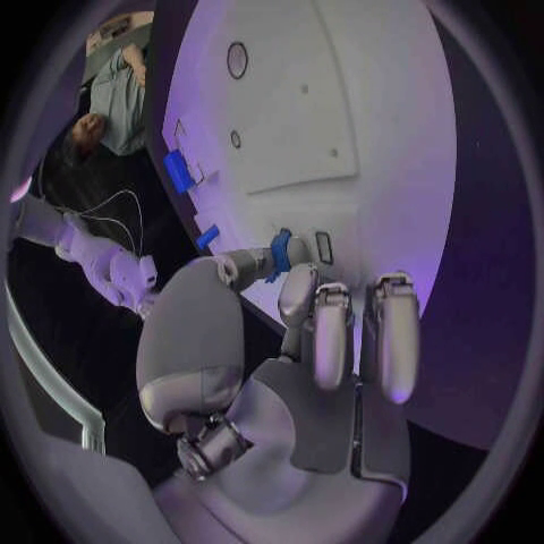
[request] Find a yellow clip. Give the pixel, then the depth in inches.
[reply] No yellow clip in view, so I can't say.
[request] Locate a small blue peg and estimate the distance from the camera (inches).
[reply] (x=280, y=253), 5 in
